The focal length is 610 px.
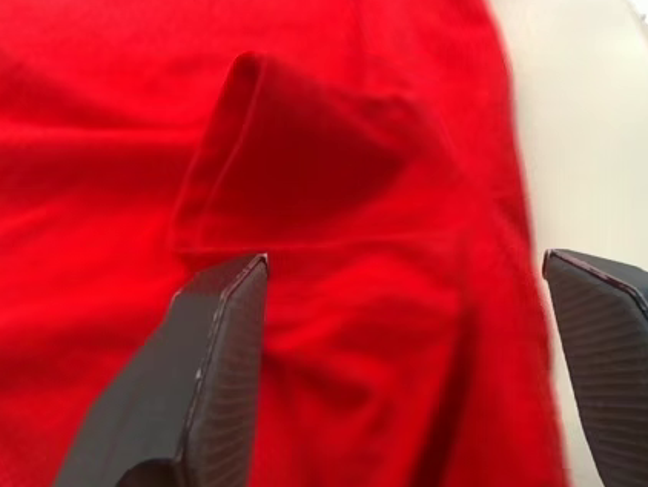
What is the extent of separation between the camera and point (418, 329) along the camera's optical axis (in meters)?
0.120

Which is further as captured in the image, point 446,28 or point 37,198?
point 446,28

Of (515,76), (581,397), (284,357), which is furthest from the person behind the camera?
(515,76)

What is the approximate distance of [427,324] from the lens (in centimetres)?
12.0

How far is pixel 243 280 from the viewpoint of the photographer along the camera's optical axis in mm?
82

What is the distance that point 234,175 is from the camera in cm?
14.2

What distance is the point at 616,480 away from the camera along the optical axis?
7.5cm

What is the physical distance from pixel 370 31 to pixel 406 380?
151 mm

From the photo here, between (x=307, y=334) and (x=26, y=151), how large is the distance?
0.098 m

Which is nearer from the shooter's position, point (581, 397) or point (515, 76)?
point (581, 397)

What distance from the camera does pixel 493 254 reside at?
13.3 centimetres

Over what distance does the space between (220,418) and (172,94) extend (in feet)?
0.455

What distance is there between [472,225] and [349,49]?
112 mm

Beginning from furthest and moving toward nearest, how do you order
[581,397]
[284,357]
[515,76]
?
[515,76]
[284,357]
[581,397]

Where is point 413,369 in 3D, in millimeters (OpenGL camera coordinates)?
(17, -24, -116)

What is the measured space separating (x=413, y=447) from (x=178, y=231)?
7.5 centimetres

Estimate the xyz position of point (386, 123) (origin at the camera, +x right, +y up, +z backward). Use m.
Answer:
(0.016, 0.031, -0.154)

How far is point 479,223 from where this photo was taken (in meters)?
0.140

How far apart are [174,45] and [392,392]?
143mm

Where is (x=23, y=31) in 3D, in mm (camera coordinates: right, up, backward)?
(-101, 71, -201)

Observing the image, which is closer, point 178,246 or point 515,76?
point 178,246

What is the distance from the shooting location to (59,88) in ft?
0.601

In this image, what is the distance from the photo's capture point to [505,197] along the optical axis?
15.7 centimetres
